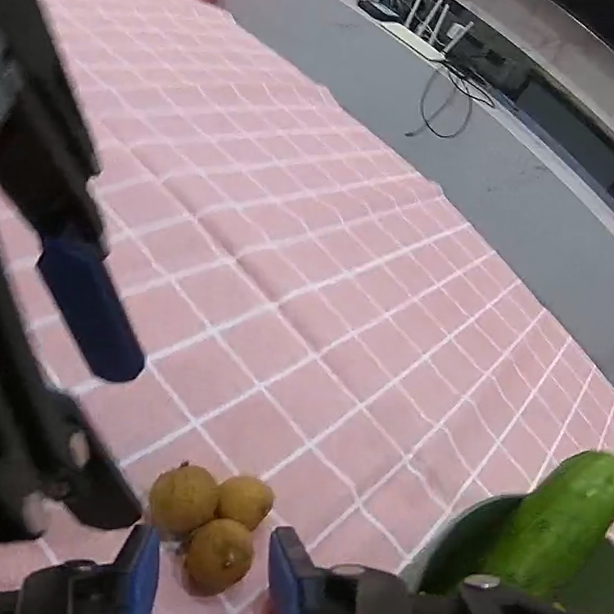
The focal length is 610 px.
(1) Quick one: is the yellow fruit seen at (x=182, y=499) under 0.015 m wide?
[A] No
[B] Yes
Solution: [A] No
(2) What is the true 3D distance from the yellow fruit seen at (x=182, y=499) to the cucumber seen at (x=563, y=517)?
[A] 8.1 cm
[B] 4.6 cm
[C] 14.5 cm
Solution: [C] 14.5 cm
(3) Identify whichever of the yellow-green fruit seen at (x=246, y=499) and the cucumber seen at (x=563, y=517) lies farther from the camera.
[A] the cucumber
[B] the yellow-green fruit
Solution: [B] the yellow-green fruit
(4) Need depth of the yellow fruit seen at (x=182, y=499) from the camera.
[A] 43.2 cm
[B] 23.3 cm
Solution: [B] 23.3 cm
